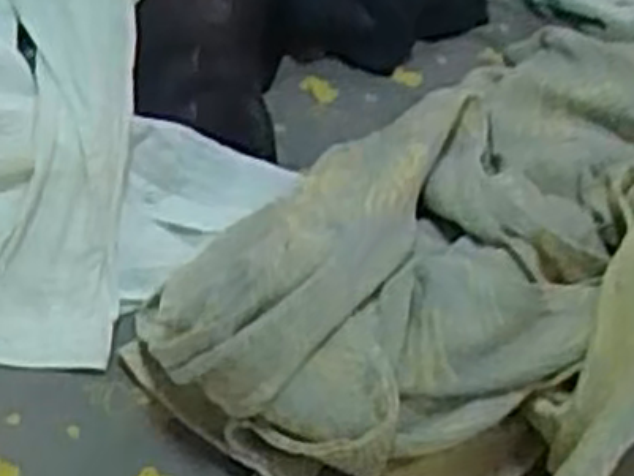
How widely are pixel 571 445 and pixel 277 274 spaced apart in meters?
0.212

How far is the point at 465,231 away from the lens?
0.808 meters

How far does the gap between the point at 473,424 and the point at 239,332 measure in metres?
0.157

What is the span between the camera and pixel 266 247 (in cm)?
73.3

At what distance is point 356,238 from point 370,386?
95mm

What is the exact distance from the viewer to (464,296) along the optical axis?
2.455ft

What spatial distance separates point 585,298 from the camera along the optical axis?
2.492 feet

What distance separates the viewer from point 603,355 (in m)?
0.734

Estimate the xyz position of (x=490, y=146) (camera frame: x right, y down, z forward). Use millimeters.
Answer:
(128, -68, 915)

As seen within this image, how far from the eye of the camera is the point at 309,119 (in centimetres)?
112.6

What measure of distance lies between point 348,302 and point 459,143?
0.210 m

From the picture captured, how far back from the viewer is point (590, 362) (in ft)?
2.438

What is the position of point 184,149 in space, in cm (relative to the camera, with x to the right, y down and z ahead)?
(-10.9, -7.3, 97.5)

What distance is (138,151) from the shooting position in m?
0.957

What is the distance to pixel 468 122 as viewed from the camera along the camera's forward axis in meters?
0.894

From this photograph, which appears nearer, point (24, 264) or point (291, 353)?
point (291, 353)

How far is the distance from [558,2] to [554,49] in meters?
0.214

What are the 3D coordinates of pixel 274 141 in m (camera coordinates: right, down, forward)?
(-0.039, -0.087, 1.087)

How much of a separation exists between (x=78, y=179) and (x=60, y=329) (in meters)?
0.121
